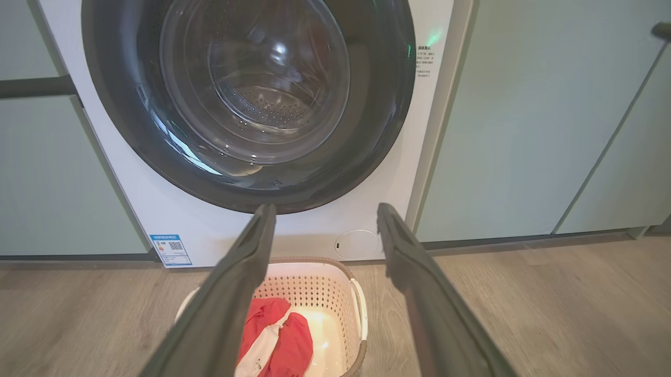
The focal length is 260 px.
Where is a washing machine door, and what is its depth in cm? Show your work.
Position in the image: (377, 104)
Endpoints: (105, 107), (409, 107)
Span in pixels = 409 - 105 = 304 px
Real span ≈ 47.8 cm
Depth = focal length * real span / span in pixels = 260 * 47.8 / 304 = 40.9 cm
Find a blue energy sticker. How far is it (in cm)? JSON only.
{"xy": [171, 250], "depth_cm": 61.3}
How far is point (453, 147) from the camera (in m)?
0.514
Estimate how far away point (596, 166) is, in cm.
58.9
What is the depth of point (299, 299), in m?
0.574
